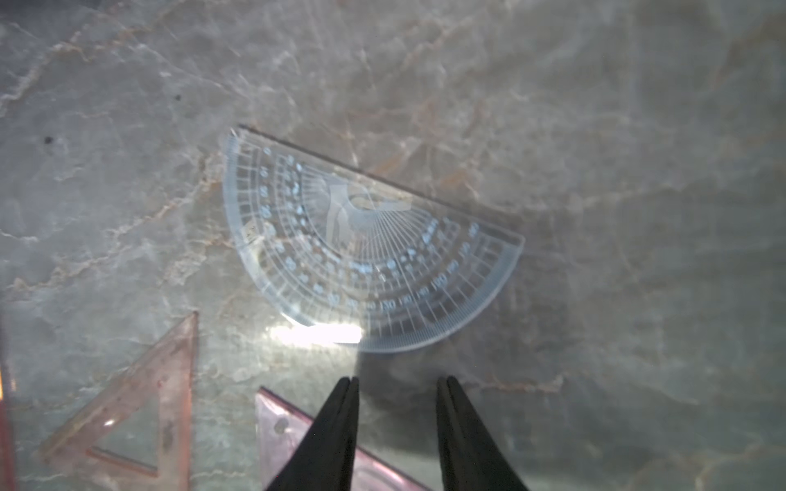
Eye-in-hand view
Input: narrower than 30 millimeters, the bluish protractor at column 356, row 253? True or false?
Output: false
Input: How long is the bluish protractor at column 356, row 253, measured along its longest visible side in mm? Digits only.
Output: 100
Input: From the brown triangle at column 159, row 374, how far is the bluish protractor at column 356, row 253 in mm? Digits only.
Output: 100
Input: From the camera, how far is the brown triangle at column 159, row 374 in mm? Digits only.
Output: 117
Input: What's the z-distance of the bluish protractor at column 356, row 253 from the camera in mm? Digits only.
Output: 99
